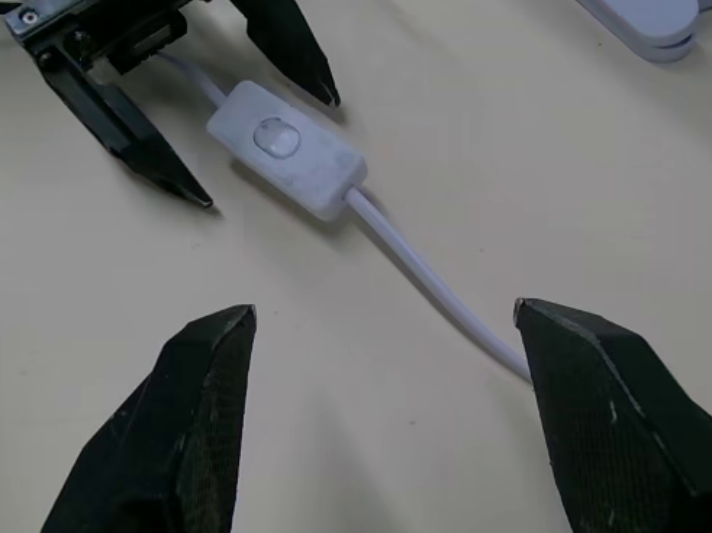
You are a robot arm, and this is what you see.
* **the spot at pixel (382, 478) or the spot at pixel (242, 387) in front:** the spot at pixel (242, 387)
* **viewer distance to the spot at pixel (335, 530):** 5.9 inches
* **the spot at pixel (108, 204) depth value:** 8.3 inches
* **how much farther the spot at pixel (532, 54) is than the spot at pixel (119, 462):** 7.8 inches
